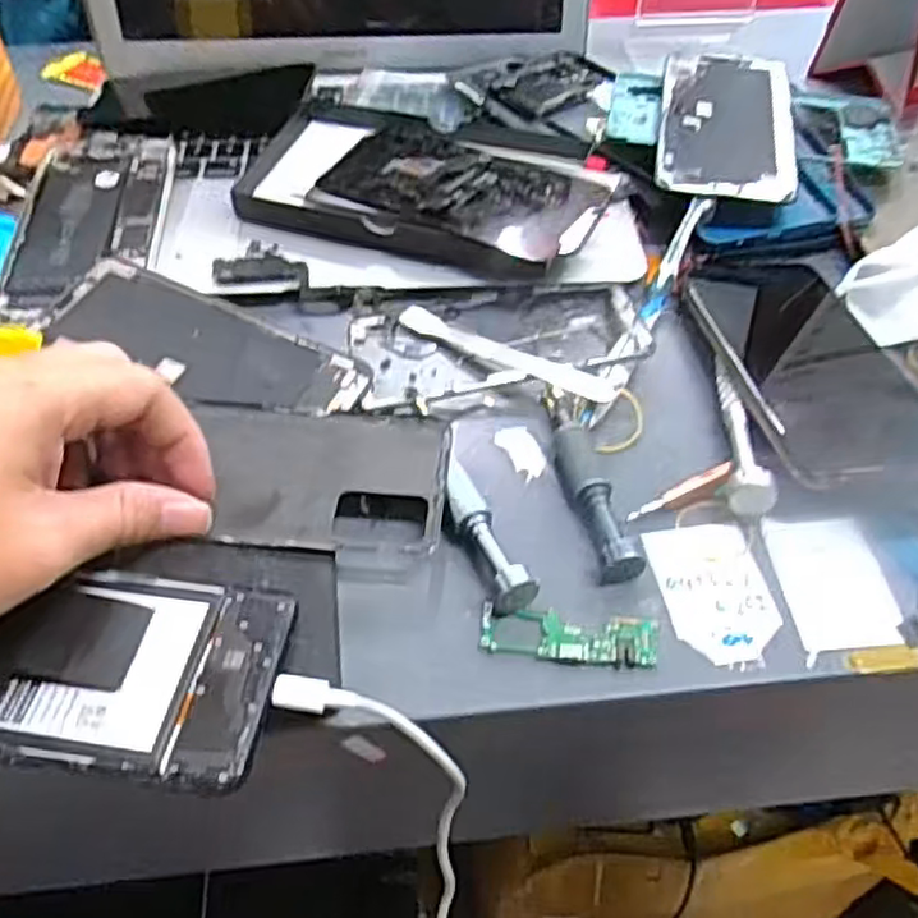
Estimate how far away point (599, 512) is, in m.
0.346
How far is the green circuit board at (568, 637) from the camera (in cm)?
32.1
